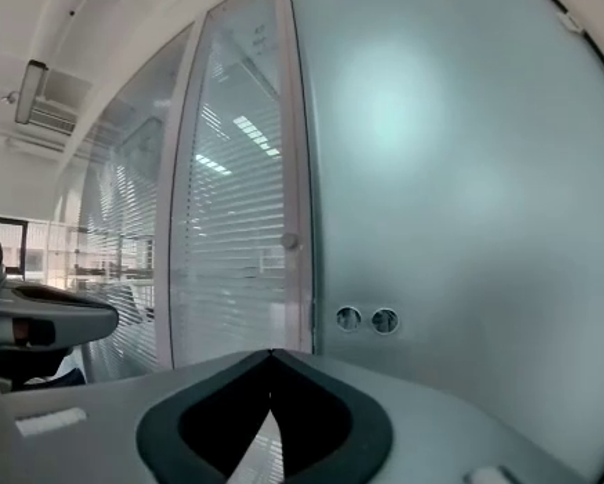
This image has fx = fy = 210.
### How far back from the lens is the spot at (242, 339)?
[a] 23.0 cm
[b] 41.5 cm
b

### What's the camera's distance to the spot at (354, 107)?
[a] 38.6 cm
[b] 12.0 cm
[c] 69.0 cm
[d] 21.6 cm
a

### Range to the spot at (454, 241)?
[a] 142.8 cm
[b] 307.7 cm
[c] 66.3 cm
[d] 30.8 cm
d

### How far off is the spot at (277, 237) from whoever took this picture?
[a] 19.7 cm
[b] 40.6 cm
b

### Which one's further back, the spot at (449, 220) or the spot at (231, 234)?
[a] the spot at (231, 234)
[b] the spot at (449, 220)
a

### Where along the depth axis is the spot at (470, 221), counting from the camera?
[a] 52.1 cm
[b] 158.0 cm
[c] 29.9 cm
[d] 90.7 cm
c

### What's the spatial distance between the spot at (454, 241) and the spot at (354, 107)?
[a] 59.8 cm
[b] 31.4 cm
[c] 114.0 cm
b

